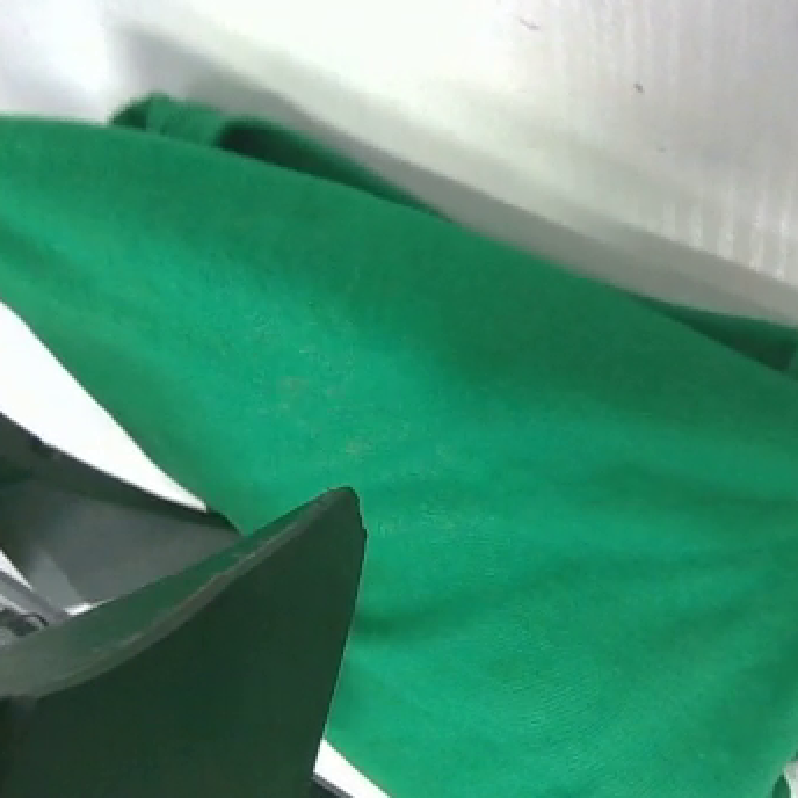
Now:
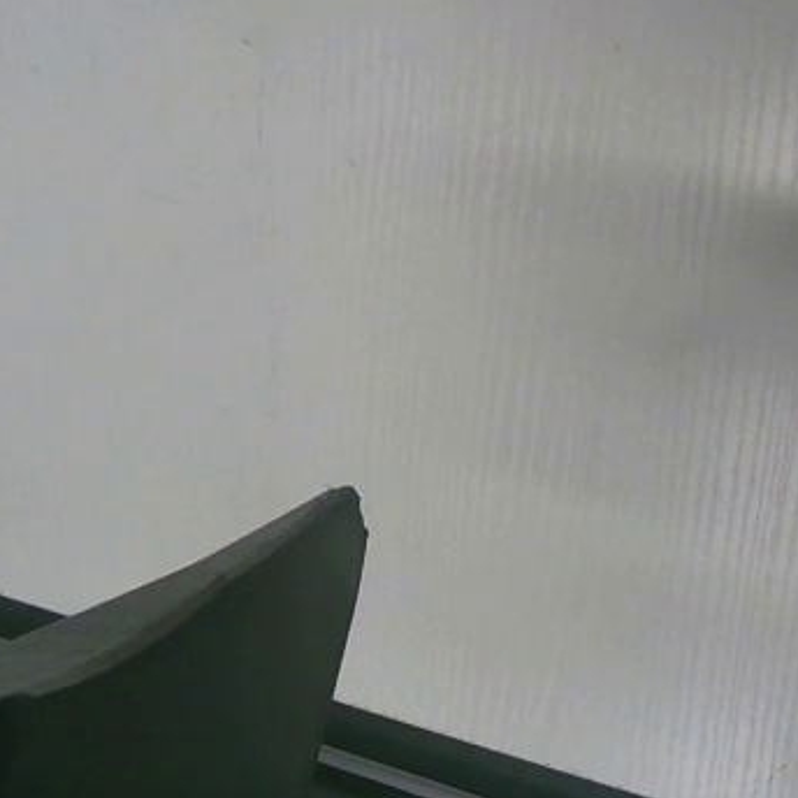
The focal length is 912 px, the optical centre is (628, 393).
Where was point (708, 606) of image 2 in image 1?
out of view
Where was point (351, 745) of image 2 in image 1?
out of view
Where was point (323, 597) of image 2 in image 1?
on the gripper
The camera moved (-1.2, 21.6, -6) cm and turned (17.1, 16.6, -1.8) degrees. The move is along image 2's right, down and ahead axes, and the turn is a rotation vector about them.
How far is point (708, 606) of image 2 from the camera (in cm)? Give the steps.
In image 1: out of view, so can't triangulate
Estimated depth ≈ 28.5 cm
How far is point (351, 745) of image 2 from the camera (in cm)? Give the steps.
In image 1: out of view, so can't triangulate
Estimated depth ≈ 33.6 cm
